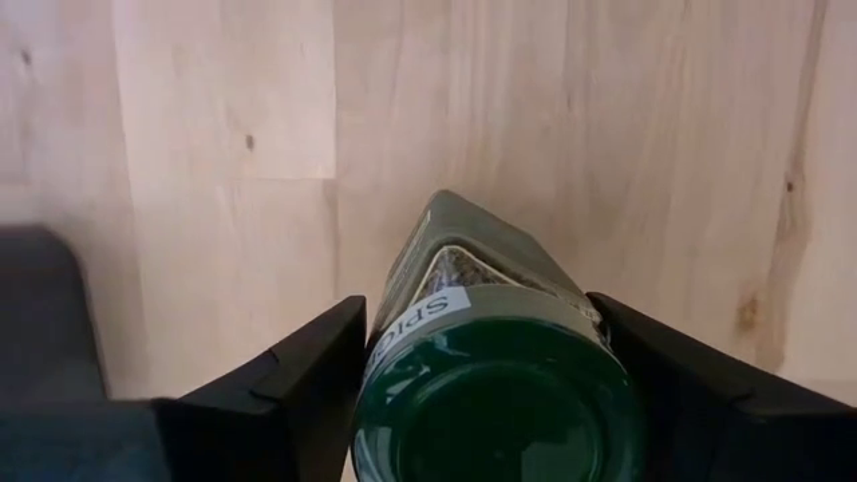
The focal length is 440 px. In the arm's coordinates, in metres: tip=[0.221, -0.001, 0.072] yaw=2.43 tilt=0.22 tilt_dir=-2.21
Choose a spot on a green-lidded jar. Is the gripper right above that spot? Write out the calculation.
Green-lidded jar: pixel (489, 362)
Spot straight below the gripper: (471, 321)
Gap right in the picture ≈ -0.001 m
Gap up in the picture ≈ 0.009 m, ignoring height (the point only appears below the landing spot because of the viewpoint)
Picture right, in the arm's axes = (cos(yaw), sin(yaw)) = (cos(2.43), sin(2.43)) = (-0.757, 0.653)
Picture up, in the arm's axes = (-sin(yaw), cos(yaw)) = (-0.653, -0.757)
Move = gap right * picture right + gap up * picture up = -0.001 * (-0.757, 0.653) + 0.009 * (-0.653, -0.757) = (-0.005, -0.007) m
Goal = tip + move = (0.221, -0.001) + (-0.005, -0.007) = (0.216, -0.008) m
Distance to move = sqrt((-0.005)^2 + (-0.007)^2) = 0.009 m
Lined up (within 0.02 m)? 0.009 < 0.02, so yes
